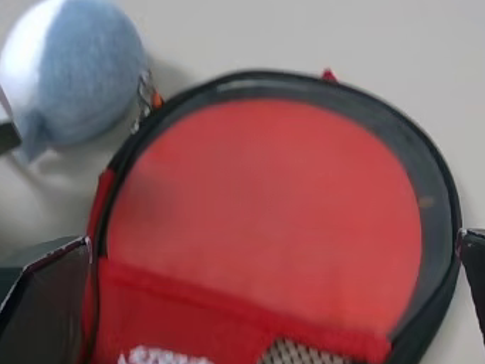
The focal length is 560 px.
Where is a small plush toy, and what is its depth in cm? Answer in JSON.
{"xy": [71, 67], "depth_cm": 26.4}
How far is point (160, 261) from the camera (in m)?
0.243
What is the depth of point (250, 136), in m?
0.290
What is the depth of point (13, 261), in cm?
8.2
